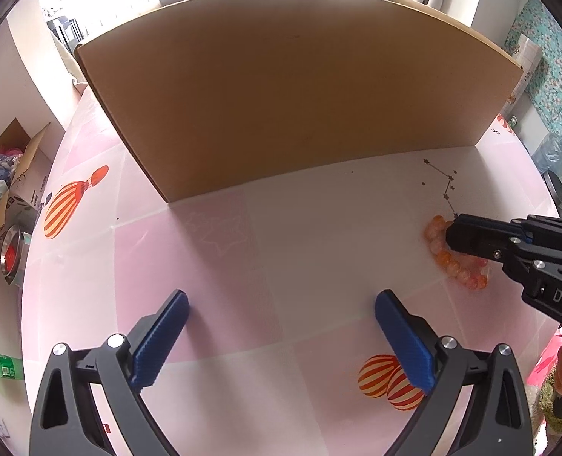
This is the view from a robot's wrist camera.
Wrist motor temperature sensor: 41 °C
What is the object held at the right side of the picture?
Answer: A beaded bracelet
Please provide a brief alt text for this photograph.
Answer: A black gripper holds a beaded bracelet above a pink and white patterned tablecloth, with a large brown panel behind it.
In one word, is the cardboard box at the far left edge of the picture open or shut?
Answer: Open
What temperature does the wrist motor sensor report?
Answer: The wrist motor sensor reports a temperature of 41 °C.
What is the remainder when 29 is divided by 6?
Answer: The remainder is 5
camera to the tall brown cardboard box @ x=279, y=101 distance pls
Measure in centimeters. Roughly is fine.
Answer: 9 cm
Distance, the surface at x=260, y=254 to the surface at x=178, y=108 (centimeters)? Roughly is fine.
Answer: 8 cm
